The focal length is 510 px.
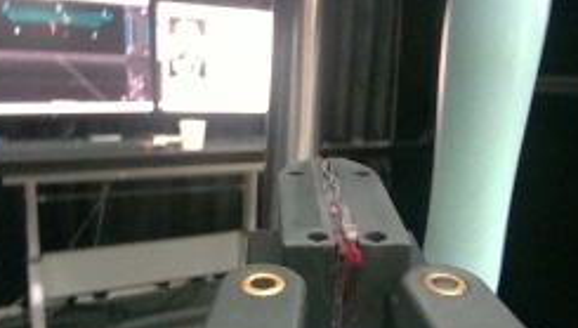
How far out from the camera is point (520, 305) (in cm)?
141.7

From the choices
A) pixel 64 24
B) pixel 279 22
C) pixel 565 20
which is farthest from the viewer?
pixel 64 24

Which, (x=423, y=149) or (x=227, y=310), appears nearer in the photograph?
(x=227, y=310)

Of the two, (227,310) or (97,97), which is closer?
(227,310)

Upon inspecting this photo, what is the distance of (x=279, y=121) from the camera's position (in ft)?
0.550

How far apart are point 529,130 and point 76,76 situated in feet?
4.120

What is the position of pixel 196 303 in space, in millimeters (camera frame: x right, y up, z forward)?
(-389, -590, 2138)

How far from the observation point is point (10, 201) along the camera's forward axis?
180.8cm

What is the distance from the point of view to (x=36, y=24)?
139.8 centimetres

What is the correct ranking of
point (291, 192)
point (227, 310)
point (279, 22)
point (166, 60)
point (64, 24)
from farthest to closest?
point (166, 60)
point (64, 24)
point (279, 22)
point (291, 192)
point (227, 310)

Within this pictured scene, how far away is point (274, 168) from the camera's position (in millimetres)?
172

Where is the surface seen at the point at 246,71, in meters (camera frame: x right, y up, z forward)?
(-0.143, 0.307, 1.732)

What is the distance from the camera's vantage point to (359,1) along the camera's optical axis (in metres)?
2.374

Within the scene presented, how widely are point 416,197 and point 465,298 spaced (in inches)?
60.81

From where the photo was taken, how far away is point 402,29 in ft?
4.952

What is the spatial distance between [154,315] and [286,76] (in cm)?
201.8

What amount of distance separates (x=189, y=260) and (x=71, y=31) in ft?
2.723

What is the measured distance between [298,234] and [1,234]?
6.668ft

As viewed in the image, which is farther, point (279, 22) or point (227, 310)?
point (279, 22)

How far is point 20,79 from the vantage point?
4.574ft

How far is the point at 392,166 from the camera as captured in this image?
156.9cm

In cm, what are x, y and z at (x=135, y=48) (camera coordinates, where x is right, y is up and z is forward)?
(-46.2, 34.7, 154.9)
